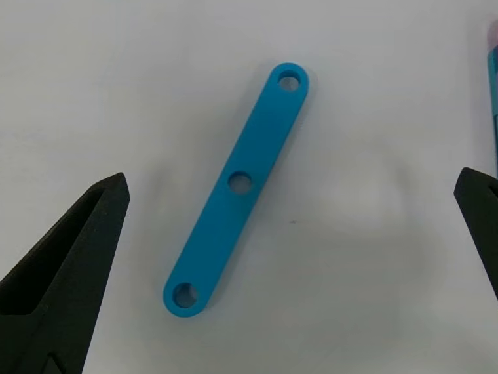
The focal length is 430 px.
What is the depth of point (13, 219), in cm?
17.8
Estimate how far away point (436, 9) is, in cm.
20.7
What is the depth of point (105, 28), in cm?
19.8
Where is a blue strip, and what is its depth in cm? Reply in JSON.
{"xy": [211, 244], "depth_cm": 17.1}
